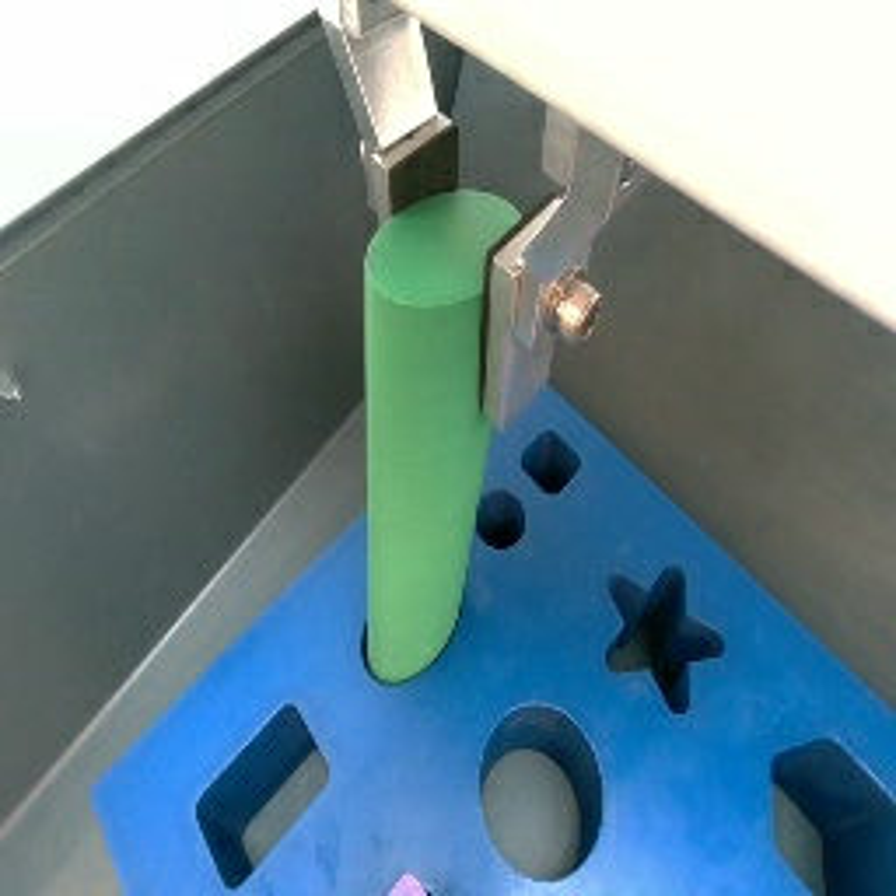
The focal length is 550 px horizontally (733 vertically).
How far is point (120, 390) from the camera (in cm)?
23.6
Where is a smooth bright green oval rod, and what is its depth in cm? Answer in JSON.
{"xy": [425, 271], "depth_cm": 11.7}
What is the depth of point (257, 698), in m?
0.211
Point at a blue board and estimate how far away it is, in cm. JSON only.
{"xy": [673, 764], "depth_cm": 19.1}
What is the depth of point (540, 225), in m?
0.112
